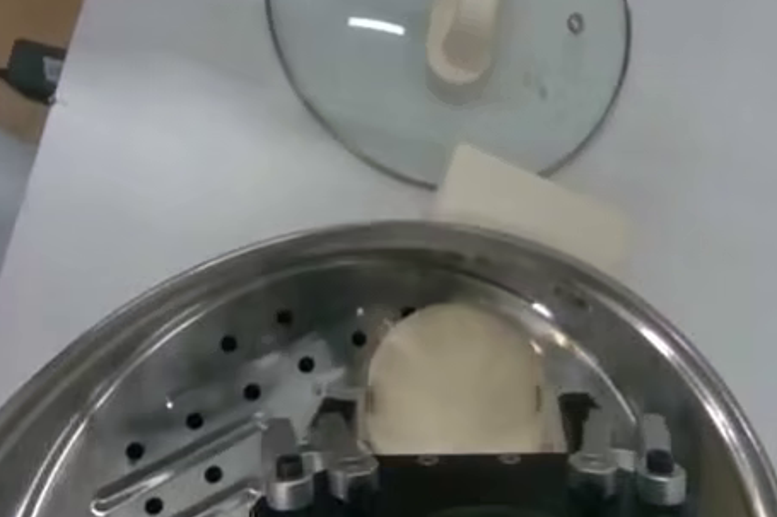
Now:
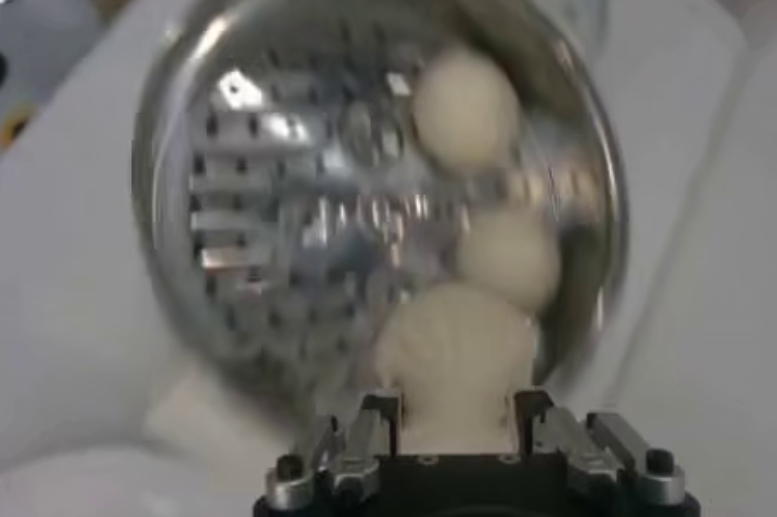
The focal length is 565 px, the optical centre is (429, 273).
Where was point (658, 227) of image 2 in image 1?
out of view
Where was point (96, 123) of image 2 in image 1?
out of view
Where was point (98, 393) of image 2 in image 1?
out of view
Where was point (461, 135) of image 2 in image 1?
hidden
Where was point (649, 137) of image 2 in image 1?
[737, 143]
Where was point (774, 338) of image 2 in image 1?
out of view
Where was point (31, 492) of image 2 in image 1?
out of view
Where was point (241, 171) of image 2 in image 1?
out of view
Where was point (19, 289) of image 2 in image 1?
out of view
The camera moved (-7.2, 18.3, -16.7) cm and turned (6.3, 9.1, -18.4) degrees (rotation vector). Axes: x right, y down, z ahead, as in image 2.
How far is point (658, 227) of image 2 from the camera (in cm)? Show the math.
Match in image 1: out of view, so can't triangulate
Estimated depth ≈ 66.7 cm
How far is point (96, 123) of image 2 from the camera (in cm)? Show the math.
Match in image 1: out of view, so can't triangulate
Estimated depth ≈ 44.5 cm
